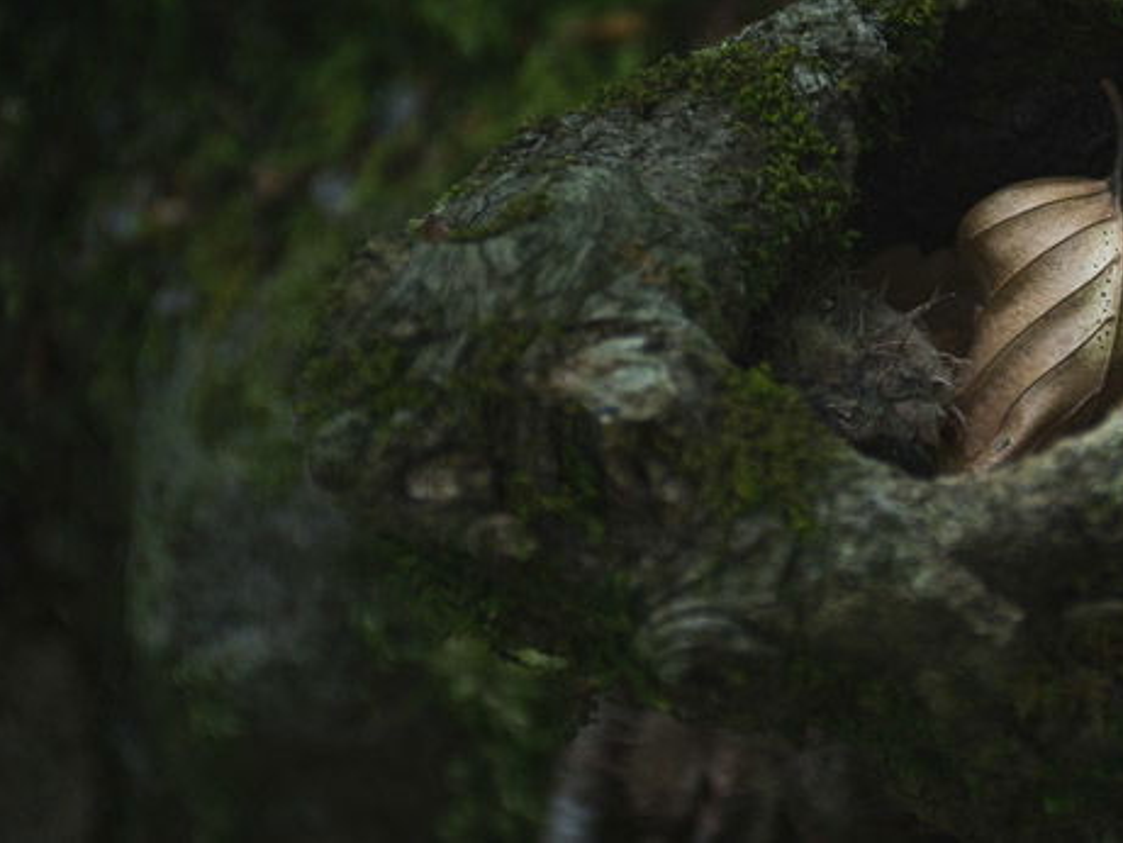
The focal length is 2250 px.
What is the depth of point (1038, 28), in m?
0.433
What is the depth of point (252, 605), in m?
0.593
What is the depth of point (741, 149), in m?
0.407
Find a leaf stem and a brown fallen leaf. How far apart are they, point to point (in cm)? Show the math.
Leaf stem: at (1121, 140), depth ≈ 42.5 cm
Brown fallen leaf: at (1082, 308), depth ≈ 40.9 cm
Gap across the image ≈ 3.3 cm
Depth gap = 42.5 - 40.9 = 1.6 cm
Distance = √(gap across the image² + depth gap²) = √(3.3² + 1.6²) = 3.7 cm
